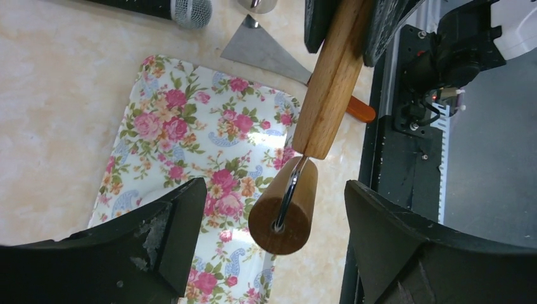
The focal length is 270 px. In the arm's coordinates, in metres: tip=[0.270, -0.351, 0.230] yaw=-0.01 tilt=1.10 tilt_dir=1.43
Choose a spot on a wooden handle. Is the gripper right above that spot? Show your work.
Wooden handle: at (340, 61)
Where the gripper would land: (273, 187)
Offset right in the image ~ 0.028 m
Offset up in the image ~ 0.063 m
Image right, in the arm's axes = (cos(yaw), sin(yaw)) = (cos(-0.01), sin(-0.01)) = (1.000, -0.010)
Image up, in the arm's axes = (-sin(yaw), cos(yaw)) = (0.010, 1.000)
Move = offset right * image right + offset up * image up = 0.028 * (1.000, -0.010) + 0.063 * (0.010, 1.000) = (0.029, 0.063) m
Goal = tip + move = (0.270, -0.351) + (0.029, 0.063) = (0.299, -0.288) m
Length of the move = sqrt(0.029**2 + 0.063**2) = 0.069 m
Lined up (within 0.02 m)? 0.069 >= 0.02, so no
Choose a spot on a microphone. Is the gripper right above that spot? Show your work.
Microphone: at (189, 12)
Where the gripper would land: (273, 187)
Offset right in the image ~ -0.066 m
Offset up in the image ~ 0.225 m
Image right, in the arm's axes = (cos(yaw), sin(yaw)) = (cos(-0.01), sin(-0.01)) = (1.000, -0.010)
Image up, in the arm's axes = (-sin(yaw), cos(yaw)) = (0.010, 1.000)
Move = offset right * image right + offset up * image up = -0.066 * (1.000, -0.010) + 0.225 * (0.010, 1.000) = (-0.064, 0.226) m
Goal = tip + move = (0.270, -0.351) + (-0.064, 0.226) = (0.206, -0.125) m
Length of the move = sqrt((-0.064)**2 + 0.226**2) = 0.235 m
Lined up (within 0.02 m)? 0.235 >= 0.02, so no
